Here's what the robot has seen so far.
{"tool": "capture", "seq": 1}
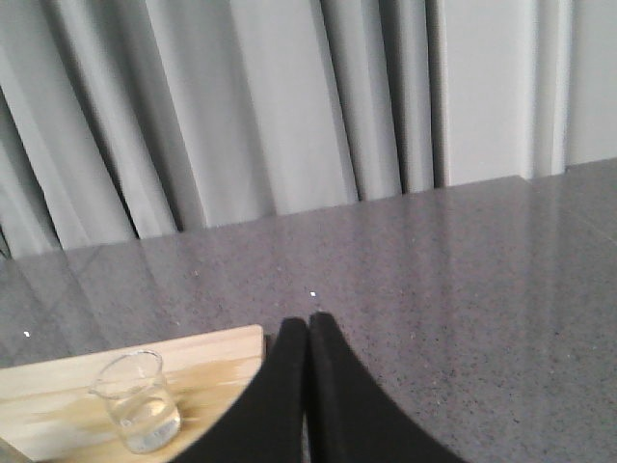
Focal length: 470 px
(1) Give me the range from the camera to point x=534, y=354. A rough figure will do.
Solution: about 404 millimeters
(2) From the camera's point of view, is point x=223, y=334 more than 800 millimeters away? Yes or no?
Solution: no
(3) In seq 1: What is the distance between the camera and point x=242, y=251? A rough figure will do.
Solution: about 671 millimeters
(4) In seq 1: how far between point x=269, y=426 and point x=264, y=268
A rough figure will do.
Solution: about 552 millimeters
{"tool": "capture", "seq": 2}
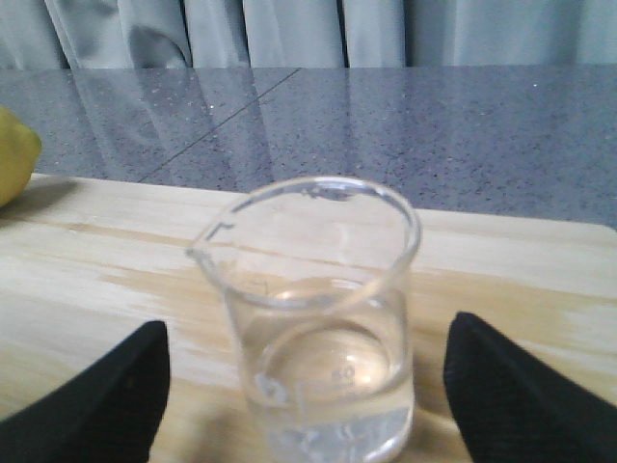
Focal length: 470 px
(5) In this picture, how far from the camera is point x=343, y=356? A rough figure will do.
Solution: about 142 millimeters
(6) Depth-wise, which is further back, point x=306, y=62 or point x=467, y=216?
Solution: point x=306, y=62
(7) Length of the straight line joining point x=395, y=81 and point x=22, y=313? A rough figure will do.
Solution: about 381 millimeters
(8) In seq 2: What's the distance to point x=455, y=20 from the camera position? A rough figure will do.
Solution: about 468 millimeters
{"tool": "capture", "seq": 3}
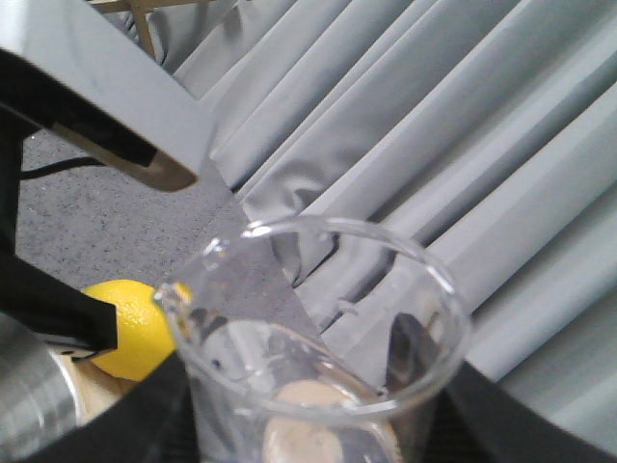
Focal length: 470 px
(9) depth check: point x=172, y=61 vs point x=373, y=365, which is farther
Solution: point x=172, y=61
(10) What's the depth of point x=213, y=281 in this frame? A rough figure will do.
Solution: about 93 millimeters
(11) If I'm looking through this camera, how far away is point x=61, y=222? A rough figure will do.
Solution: about 459 millimeters
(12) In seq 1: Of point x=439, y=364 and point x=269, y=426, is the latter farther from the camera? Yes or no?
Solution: no
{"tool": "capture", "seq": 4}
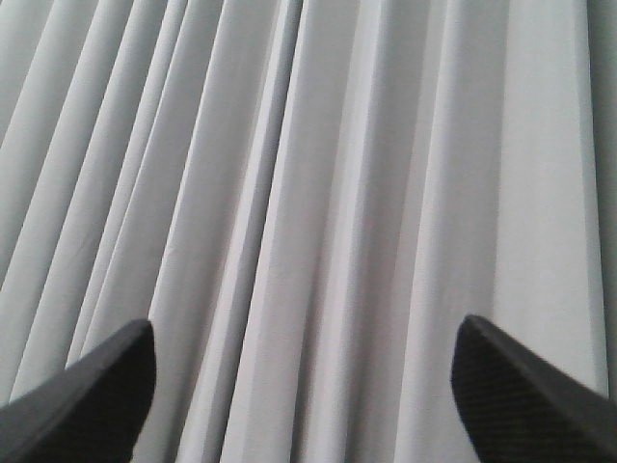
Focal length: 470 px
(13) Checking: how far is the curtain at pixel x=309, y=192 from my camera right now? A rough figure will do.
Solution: about 736 millimeters
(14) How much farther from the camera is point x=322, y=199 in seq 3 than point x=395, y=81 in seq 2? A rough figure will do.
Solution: 256 millimeters
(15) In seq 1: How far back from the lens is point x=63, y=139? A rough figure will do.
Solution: about 691 millimeters
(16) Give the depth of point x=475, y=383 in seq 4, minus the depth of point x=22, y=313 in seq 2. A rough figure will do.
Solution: -79 millimeters
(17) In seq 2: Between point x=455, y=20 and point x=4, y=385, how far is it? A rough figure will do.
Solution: about 469 millimeters
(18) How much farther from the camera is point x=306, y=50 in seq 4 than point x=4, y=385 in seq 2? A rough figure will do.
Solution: 630 millimeters
